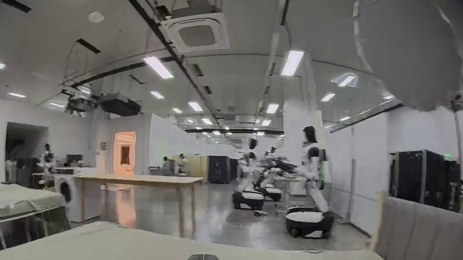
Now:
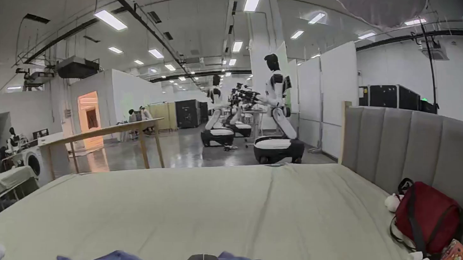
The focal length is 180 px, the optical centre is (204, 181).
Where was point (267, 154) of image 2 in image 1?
[299, 226]
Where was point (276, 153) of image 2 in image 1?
[308, 226]
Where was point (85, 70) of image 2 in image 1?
[127, 108]
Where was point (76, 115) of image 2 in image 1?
[111, 148]
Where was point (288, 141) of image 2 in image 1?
[320, 215]
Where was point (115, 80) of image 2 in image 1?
[153, 125]
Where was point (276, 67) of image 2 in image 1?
[313, 139]
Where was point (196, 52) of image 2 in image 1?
[232, 108]
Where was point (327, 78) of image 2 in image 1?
[359, 149]
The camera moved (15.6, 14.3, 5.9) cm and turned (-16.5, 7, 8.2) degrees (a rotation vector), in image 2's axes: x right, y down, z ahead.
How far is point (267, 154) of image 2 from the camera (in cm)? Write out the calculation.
Match in image 1: (299, 226)
Lens distortion: too large to triangulate
Depth: about 229.3 cm
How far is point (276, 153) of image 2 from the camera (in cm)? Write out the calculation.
Match in image 1: (308, 226)
Lens distortion: too large to triangulate
Depth: about 223.7 cm
